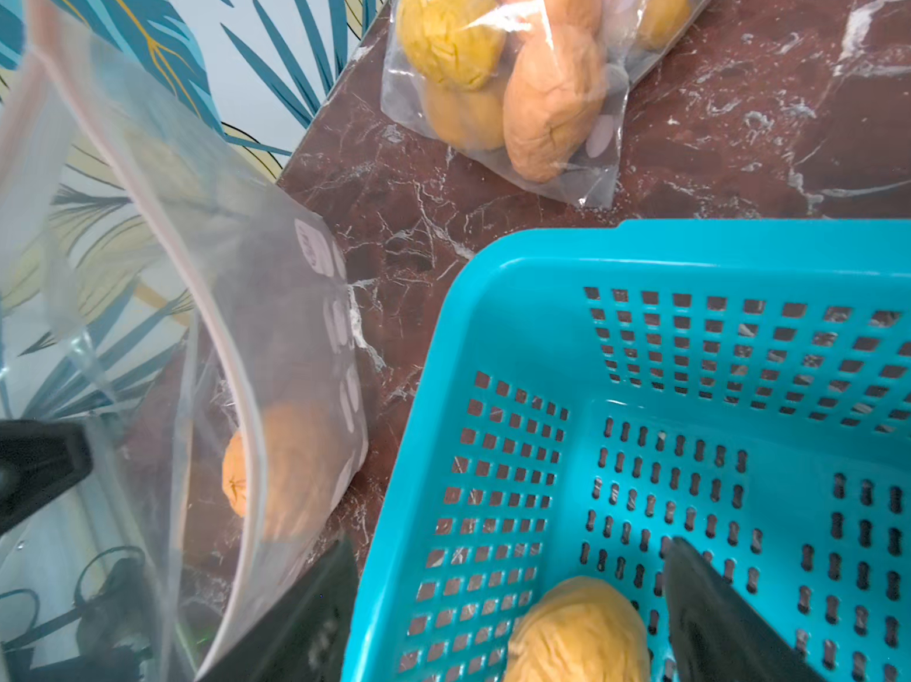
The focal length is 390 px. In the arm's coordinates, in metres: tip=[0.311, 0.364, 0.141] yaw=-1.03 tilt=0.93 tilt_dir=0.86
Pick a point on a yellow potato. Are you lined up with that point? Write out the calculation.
Yellow potato: pixel (576, 642)
Going straight down, the gripper lands at: (603, 535)
Error right in the picture ~ -0.003 m
Error up in the picture ~ -0.033 m
Picture right, in the arm's axes = (cos(yaw), sin(yaw)) = (cos(-1.03), sin(-1.03)) = (0.515, -0.857)
Picture up, in the arm's axes = (-sin(yaw), cos(yaw)) = (0.857, 0.515)
Move = error right * picture right + error up * picture up = -0.003 * (0.515, -0.857) + (-0.033) * (0.857, 0.515) = (-0.030, -0.014) m
New position = tip + move = (0.311, 0.364) + (-0.030, -0.014) = (0.281, 0.350) m
Distance to move = sqrt((-0.030)**2 + (-0.014)**2) = 0.033 m
Lined up (within 0.02 m)? 0.033 >= 0.02, so no
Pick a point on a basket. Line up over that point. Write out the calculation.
Basket: pixel (798, 394)
Going straight down, the gripper lands at: (603, 535)
Error right in the picture ~ 0.090 m
Error up in the picture ~ 0.052 m
Picture right, in the arm's axes = (cos(yaw), sin(yaw)) = (cos(-1.03), sin(-1.03)) = (0.515, -0.857)
Picture up, in the arm's axes = (-sin(yaw), cos(yaw)) = (0.857, 0.515)
Move = error right * picture right + error up * picture up = 0.090 * (0.515, -0.857) + 0.052 * (0.857, 0.515) = (0.091, -0.050) m
New position = tip + move = (0.311, 0.364) + (0.091, -0.050) = (0.402, 0.314) m
Distance to move = sqrt(0.091**2 + (-0.050)**2) = 0.104 m
Lined up already (within 0.02 m)? 0.104 >= 0.02, so no
